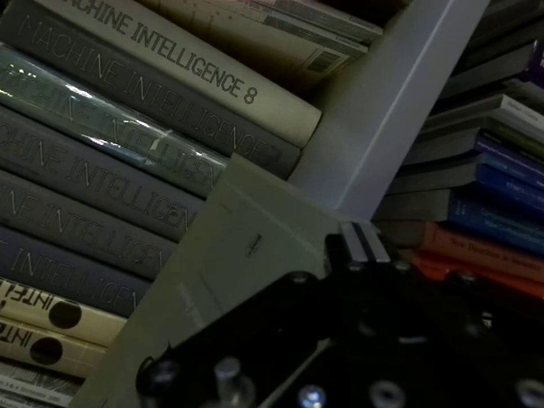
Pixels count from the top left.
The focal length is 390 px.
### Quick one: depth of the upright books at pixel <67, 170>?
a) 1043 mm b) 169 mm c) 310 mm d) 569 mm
c)

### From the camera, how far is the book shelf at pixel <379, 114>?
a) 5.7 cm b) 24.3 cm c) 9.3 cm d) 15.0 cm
b)

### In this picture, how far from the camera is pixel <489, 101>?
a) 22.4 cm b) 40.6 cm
b)

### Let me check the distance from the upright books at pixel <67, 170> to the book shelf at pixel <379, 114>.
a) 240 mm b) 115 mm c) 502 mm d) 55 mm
a)

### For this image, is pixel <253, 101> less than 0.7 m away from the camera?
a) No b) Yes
b)

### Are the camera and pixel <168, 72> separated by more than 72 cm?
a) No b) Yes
a)

